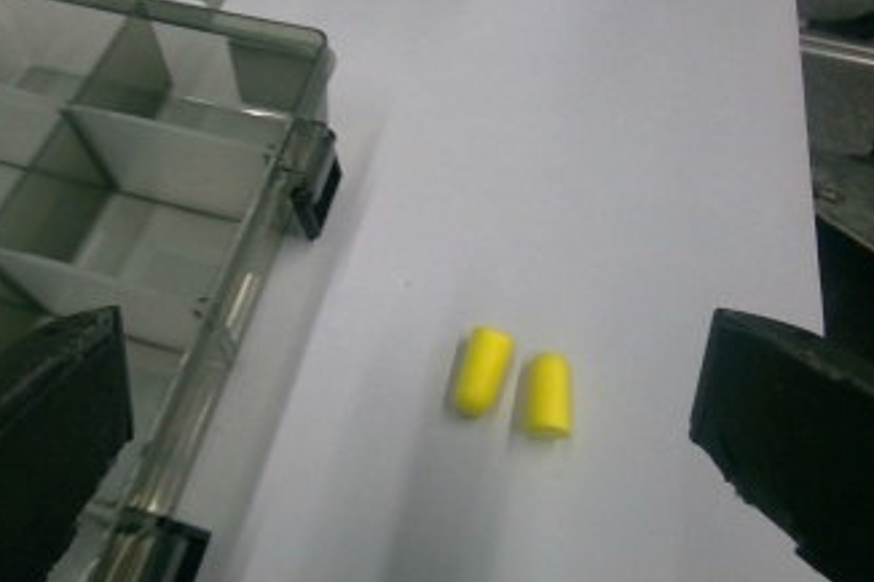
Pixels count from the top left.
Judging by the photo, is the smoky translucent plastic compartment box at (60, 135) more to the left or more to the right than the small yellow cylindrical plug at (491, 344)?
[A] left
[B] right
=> [A] left
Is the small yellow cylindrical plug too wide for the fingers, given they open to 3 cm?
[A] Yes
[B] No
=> [B] No
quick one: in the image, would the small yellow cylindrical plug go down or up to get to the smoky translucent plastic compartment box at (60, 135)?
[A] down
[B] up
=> [B] up
